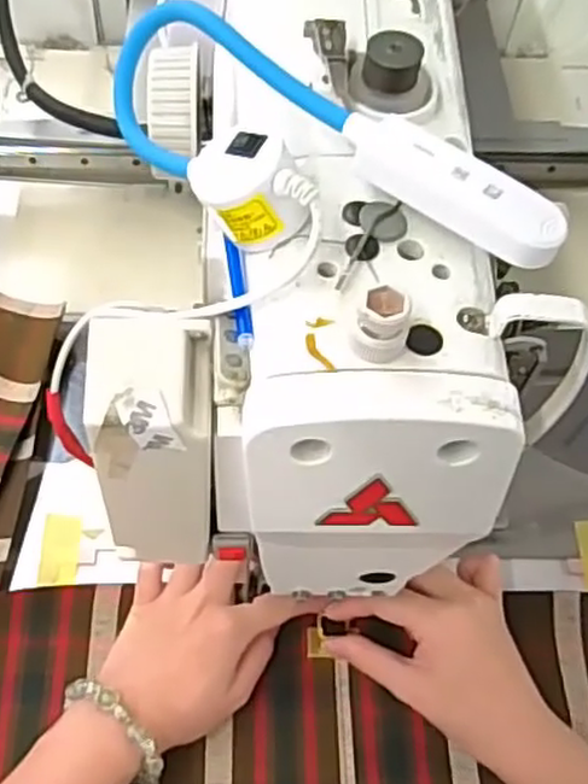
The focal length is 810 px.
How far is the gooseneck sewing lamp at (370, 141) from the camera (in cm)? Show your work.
Endpoints: (127, 36), (545, 268)
Actual size ~ 17.6 cm
Size in pixels = sqrt((545 - 127)**2 + (268 - 36)**2) = 478 px
Depth = focal length * actual size / size in pixels = 810 * 17.6 / 478 = 29.8 cm
